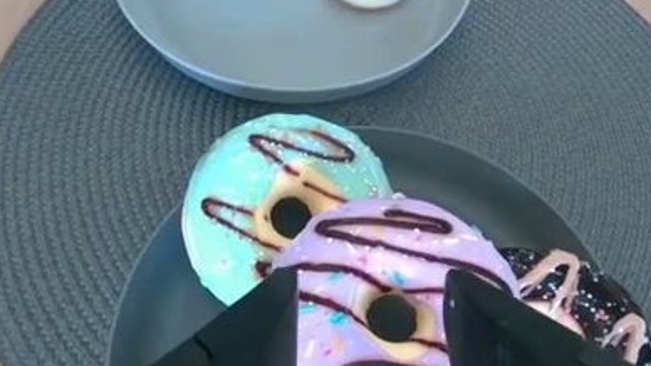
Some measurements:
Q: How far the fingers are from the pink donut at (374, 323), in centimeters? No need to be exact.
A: 6 centimeters
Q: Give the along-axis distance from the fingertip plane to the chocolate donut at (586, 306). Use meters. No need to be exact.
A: 0.07 meters
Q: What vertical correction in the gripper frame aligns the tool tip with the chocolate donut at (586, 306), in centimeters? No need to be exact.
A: down 4 centimeters
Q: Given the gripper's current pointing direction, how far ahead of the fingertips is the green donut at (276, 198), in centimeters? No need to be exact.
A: 10 centimeters
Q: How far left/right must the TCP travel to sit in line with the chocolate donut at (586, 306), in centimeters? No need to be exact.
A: right 8 centimeters
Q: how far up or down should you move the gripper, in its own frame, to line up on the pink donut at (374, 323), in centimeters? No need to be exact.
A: down 3 centimeters
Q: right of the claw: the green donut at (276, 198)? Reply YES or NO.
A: NO
